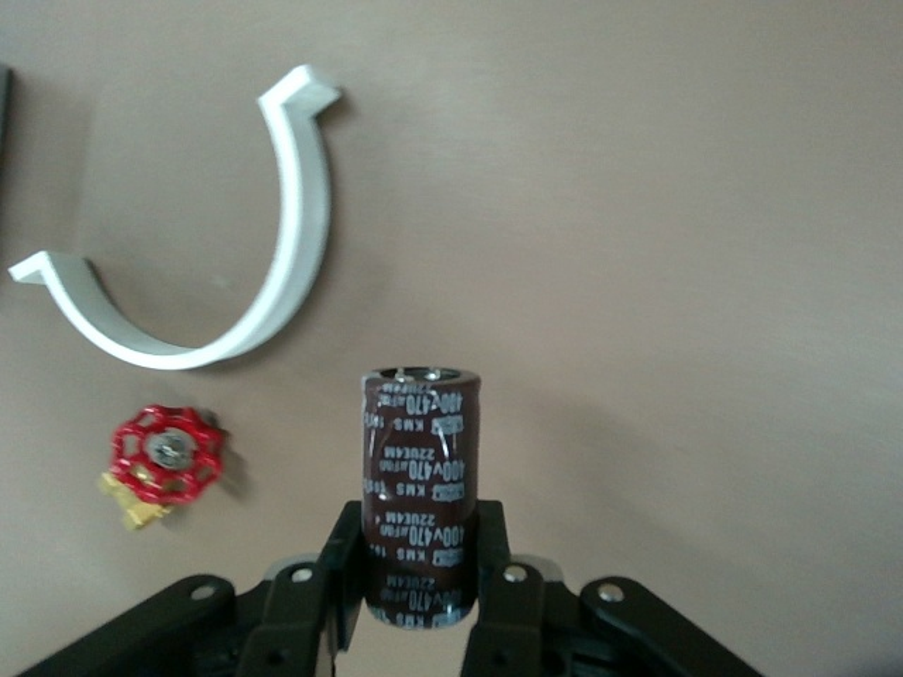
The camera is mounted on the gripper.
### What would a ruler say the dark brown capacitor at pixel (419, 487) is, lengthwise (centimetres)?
6.2 centimetres, roughly.

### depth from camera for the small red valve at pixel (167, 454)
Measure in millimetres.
262 millimetres or so.

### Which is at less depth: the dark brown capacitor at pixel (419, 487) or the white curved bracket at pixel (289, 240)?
Closer: the dark brown capacitor

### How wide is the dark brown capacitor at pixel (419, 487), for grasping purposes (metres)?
Just about 0.028 metres.

